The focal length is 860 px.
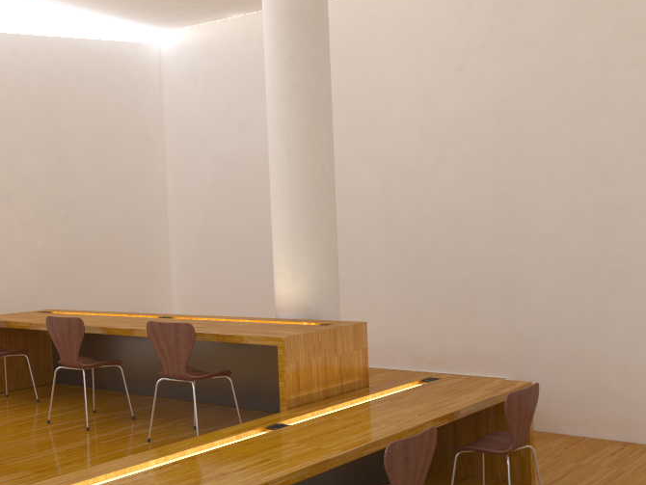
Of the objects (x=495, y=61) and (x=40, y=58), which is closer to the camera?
(x=495, y=61)

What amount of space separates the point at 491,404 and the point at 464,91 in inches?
112

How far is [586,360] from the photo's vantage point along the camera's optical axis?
6075mm

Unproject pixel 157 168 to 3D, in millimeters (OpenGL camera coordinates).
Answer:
(-1668, 748, -8589)

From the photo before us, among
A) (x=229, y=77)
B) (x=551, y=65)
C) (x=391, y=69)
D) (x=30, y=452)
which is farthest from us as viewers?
(x=229, y=77)

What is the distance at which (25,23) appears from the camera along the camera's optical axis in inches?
298

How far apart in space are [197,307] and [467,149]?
3.29 meters

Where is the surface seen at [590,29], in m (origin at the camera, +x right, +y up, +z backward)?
(1.84, 1.46, -5.99)

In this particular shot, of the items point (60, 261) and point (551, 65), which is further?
point (60, 261)

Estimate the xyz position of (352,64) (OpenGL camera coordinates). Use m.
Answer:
(0.24, 1.49, -7.22)

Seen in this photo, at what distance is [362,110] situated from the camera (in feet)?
23.5

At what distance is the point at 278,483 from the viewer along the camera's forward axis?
320 centimetres

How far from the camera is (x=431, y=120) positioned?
6.77 meters

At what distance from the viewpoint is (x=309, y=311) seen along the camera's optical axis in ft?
17.8

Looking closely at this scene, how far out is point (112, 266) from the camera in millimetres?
8095

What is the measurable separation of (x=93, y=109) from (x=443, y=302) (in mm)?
3744

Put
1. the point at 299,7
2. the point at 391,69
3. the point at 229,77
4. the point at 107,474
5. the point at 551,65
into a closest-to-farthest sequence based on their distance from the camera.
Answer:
the point at 107,474, the point at 299,7, the point at 551,65, the point at 391,69, the point at 229,77

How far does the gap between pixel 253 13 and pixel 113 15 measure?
129 cm

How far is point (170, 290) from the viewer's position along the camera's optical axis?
867 cm

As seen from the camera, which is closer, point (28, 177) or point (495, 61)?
point (495, 61)

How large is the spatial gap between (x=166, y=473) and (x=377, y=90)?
447cm

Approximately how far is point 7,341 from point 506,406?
13.6 ft

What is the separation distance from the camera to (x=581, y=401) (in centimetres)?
610
